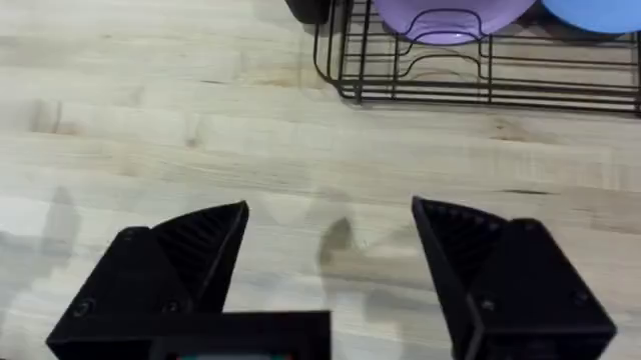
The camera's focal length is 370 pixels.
### Tell me the distance between the rack seen at column 481, row 81 and point column 263, row 52. Report lengths in cm.
27.6 cm

### What is the distance between the camera and the rack seen at column 481, row 81 (cm)?
44.2 cm

### I'd like the distance from the camera to point column 572, row 201. Report lengths in cm.
40.6 cm

### does the camera sit more than 110 cm from point column 263, row 52
True or false?
false

